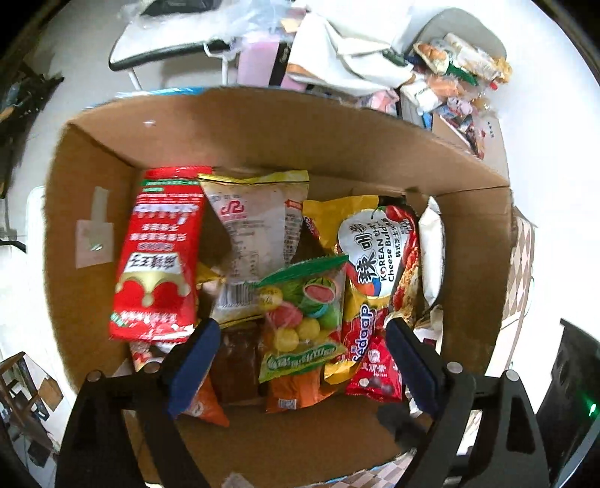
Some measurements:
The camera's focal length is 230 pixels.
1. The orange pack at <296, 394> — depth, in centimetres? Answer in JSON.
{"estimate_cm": 17.8}
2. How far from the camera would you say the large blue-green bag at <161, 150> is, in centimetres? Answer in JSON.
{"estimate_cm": null}
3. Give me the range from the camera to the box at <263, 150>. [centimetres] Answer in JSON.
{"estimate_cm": 13.7}
